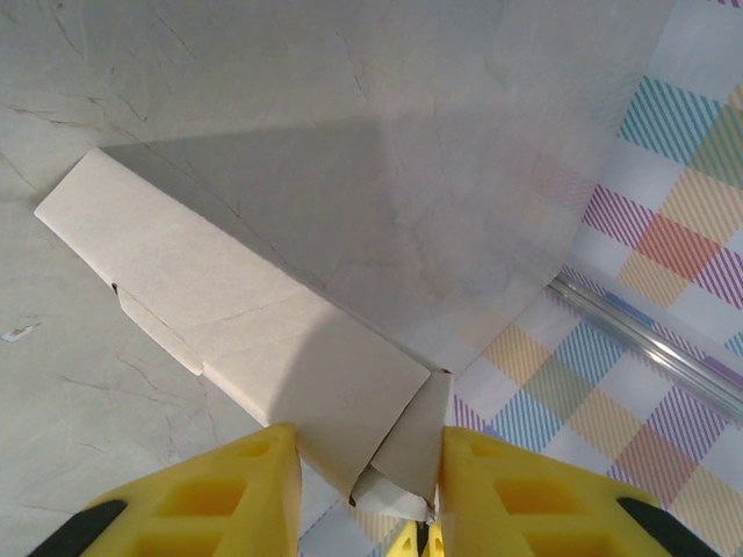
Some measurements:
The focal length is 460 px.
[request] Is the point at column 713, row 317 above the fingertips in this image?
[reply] Yes
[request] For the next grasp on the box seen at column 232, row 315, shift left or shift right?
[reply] Left
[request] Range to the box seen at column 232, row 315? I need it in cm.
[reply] About 10.7 cm
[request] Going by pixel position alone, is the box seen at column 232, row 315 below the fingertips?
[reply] No
